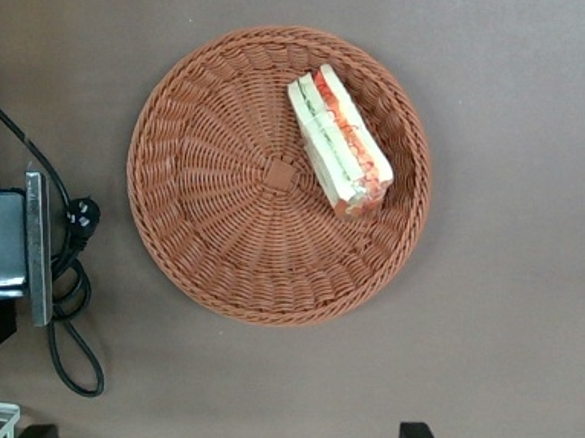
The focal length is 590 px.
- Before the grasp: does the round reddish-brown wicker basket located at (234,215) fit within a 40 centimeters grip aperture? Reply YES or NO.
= YES.
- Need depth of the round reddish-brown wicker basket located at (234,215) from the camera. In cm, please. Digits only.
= 61.5
